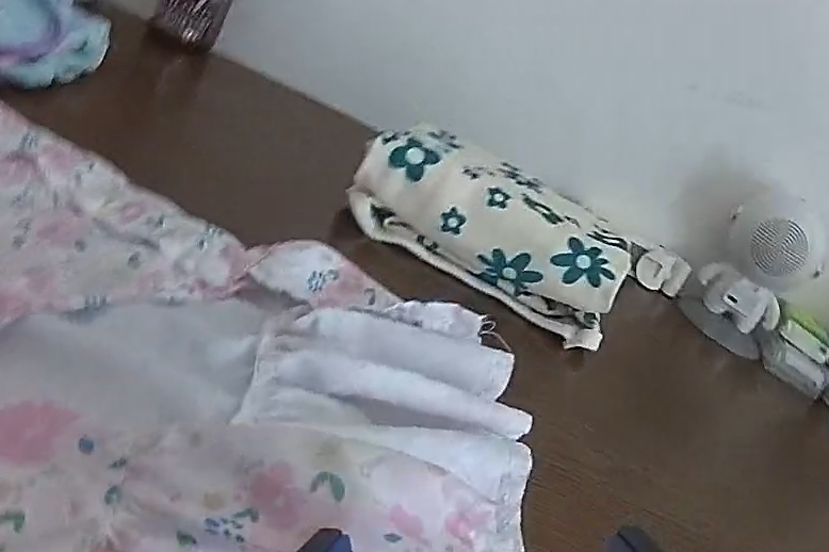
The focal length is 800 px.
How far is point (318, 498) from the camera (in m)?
0.167
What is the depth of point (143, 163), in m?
0.391
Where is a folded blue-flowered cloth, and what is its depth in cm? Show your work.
Pixel: (499, 234)
Edge pixels: (365, 157), (615, 297)
Size in the image = sqrt((615 - 365)**2 + (297 - 157)**2) = 287 px
Real size ~ 16.3 cm
Depth = focal length * real size / size in the image = 800 * 16.3 / 287 = 45.4 cm
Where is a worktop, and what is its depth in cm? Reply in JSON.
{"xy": [696, 485], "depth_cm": 38.9}
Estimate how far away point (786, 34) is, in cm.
59.5
